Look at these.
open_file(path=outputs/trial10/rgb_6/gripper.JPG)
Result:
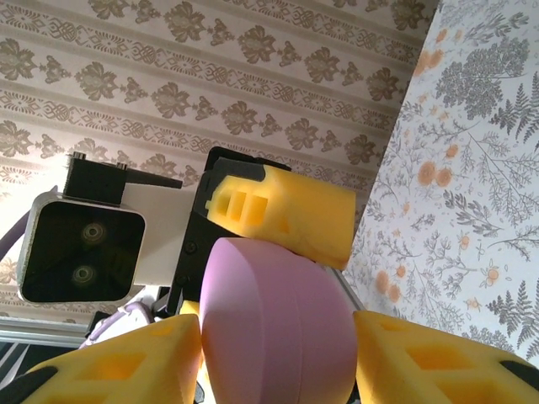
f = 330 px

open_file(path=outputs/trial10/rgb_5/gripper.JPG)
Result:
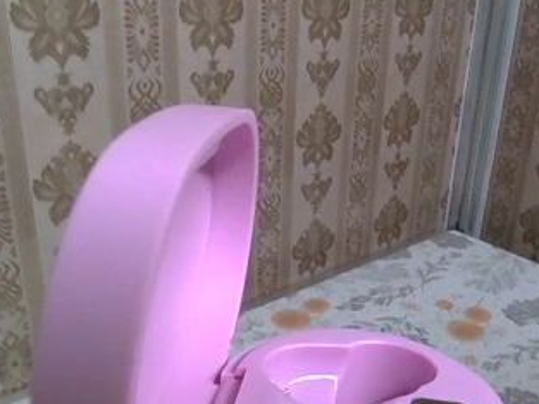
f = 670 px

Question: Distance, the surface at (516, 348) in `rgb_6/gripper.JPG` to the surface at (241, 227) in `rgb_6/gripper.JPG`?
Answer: Roughly 371 mm.

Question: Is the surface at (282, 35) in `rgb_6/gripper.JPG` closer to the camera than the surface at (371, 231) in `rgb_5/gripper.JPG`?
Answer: Yes.

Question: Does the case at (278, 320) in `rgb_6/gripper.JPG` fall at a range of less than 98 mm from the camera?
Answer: Yes.

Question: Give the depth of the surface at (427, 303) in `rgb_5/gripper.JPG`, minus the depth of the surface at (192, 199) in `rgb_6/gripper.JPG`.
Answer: 559 mm.

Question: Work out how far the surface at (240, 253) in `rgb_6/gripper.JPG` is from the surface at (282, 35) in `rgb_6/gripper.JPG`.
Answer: Roughly 635 mm.

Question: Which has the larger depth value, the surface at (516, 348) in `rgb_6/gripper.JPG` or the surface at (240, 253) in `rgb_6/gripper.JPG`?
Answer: The surface at (516, 348) in `rgb_6/gripper.JPG`.

